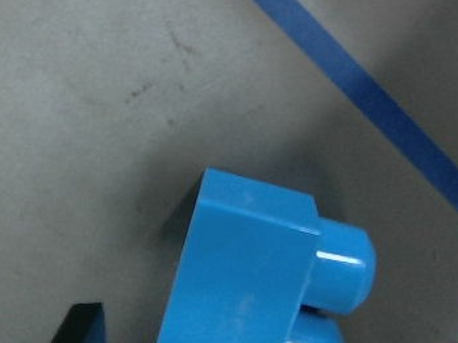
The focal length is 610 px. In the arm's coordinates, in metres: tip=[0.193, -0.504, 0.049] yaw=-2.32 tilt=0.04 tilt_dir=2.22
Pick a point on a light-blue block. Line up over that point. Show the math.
Light-blue block: at (246, 339)
Where the gripper would land: (291, 280)
Offset right in the picture ≈ -0.014 m
Offset up in the picture ≈ -0.019 m
Picture right, in the arm's axes = (cos(yaw), sin(yaw)) = (cos(-2.32), sin(-2.32)) = (-0.681, -0.732)
Picture up, in the arm's axes = (-sin(yaw), cos(yaw)) = (0.732, -0.681)
Move = offset right × picture right + offset up × picture up = -0.014 × (-0.681, -0.732) + (-0.019) × (0.732, -0.681) = (-0.004, 0.023) m
Target = tip + move = (0.193, -0.504) + (-0.004, 0.023) = (0.189, -0.481) m
Length of the move = √((-0.004)² + 0.023²) = 0.023 m
Lined up before the move (within 0.02 m)? 0.023 ≥ 0.02, so no
